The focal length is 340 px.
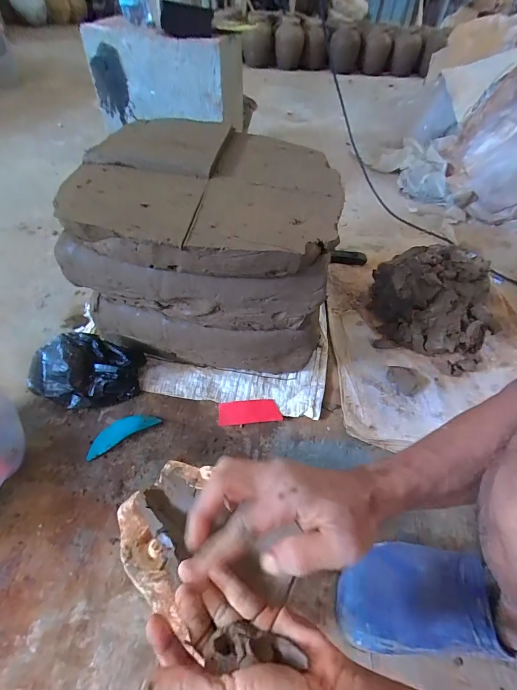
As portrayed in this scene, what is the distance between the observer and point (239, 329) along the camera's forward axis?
1.804 ft

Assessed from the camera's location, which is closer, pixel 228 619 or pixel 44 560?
pixel 228 619

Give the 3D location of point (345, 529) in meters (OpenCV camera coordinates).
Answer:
(0.062, 0.132, 0.242)

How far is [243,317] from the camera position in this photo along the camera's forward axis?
52.2 cm

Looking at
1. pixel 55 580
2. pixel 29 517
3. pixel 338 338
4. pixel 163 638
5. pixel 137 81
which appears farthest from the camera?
pixel 137 81

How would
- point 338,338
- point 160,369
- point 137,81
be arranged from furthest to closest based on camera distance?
1. point 137,81
2. point 338,338
3. point 160,369

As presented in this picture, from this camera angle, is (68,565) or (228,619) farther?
(68,565)

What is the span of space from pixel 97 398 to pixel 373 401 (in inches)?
19.38

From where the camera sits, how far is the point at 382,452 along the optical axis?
1.835 ft

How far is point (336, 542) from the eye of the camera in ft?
0.783

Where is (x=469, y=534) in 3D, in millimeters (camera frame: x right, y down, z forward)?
(289, 260, 464)

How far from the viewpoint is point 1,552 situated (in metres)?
0.446

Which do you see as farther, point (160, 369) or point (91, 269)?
point (160, 369)

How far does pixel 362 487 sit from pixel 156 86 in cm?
108.5

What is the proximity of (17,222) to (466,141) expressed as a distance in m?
1.397

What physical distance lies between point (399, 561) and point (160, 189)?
0.597 meters

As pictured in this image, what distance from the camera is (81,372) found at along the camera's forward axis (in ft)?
1.892

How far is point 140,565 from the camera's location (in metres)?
0.392

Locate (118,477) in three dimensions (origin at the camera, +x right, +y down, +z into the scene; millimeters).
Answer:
(-215, 205, 522)

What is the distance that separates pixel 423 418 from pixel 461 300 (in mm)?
234

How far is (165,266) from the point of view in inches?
18.24

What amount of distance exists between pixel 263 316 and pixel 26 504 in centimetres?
43.7

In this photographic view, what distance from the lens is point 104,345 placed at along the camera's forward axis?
59.2 cm
